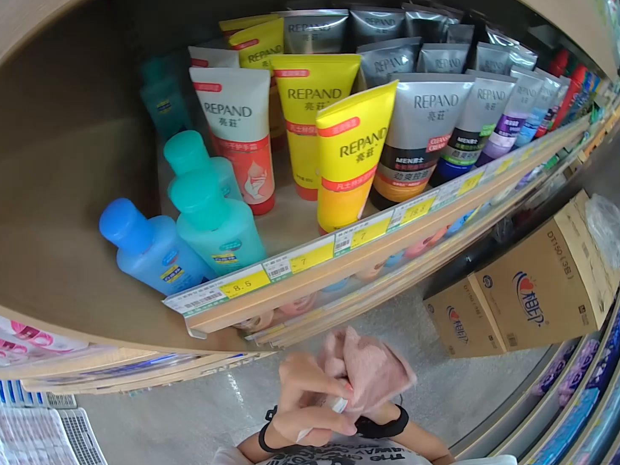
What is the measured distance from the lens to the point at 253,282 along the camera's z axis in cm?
19.2

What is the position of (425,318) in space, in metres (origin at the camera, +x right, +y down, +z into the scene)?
(0.698, 0.525, 1.400)

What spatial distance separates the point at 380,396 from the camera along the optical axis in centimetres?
24.6

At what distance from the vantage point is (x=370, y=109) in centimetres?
11.6

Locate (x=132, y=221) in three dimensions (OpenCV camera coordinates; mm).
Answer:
(-87, -5, 106)

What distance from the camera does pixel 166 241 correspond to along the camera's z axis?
0.431 ft

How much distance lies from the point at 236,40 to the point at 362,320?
148.1cm

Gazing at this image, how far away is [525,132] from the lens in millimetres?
238

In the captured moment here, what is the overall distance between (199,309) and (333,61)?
20.3 cm

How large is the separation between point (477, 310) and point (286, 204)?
1.166 meters

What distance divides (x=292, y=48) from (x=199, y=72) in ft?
0.494

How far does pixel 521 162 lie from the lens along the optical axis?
26.6 cm

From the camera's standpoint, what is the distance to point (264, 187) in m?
0.202

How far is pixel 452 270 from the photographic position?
165.4 cm

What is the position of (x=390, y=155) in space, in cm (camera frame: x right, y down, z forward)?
(6.0, -5.7, 18.0)

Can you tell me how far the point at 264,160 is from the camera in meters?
0.178
